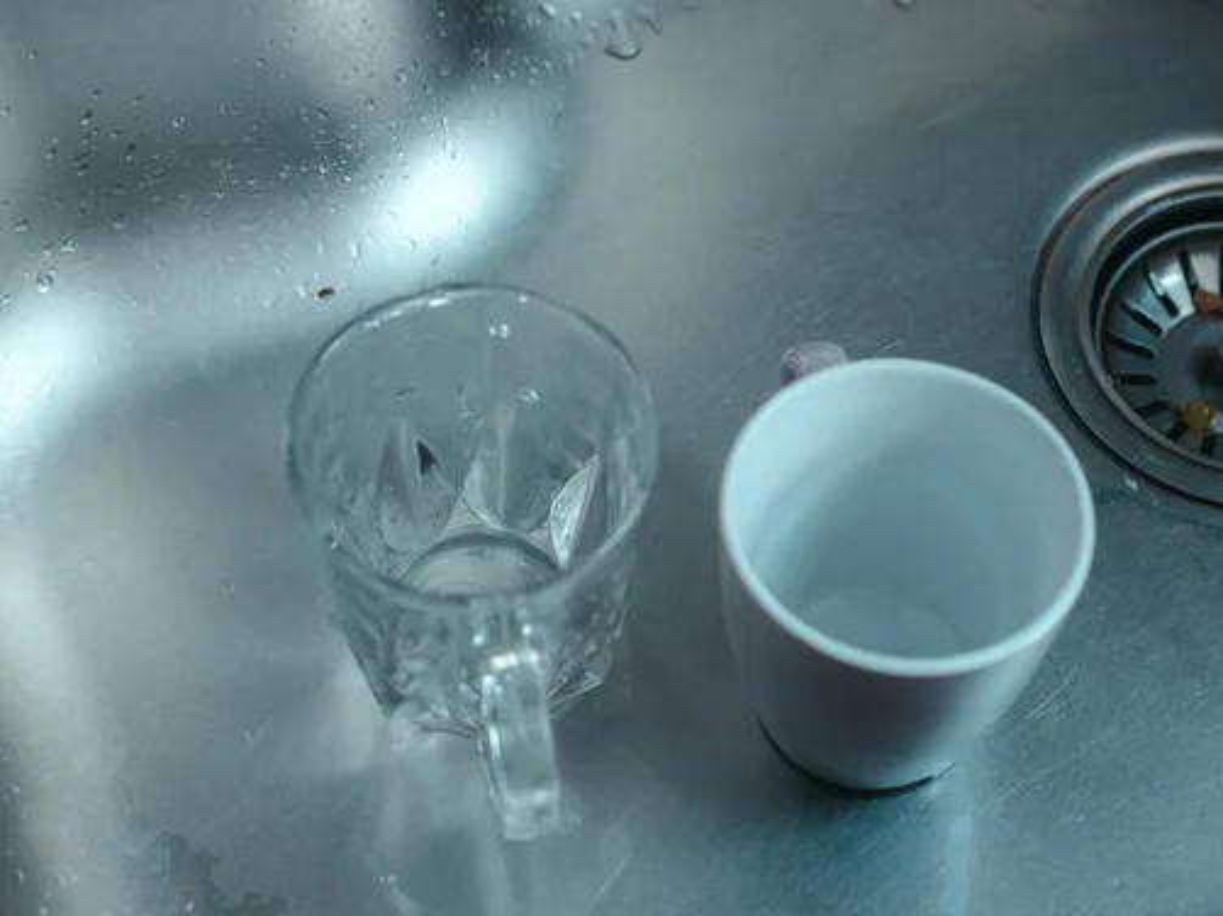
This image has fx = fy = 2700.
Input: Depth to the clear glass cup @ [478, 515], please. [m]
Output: About 0.670 metres.
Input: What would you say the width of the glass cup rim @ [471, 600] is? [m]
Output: Roughly 0.079 metres.
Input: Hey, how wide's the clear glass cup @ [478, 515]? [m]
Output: About 0.080 metres, judging by the image.
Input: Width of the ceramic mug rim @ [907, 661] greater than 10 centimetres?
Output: No.
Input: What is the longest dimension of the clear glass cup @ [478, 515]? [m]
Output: Looks like 0.130 metres.
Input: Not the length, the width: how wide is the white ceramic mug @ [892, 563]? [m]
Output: My estimate is 0.079 metres.
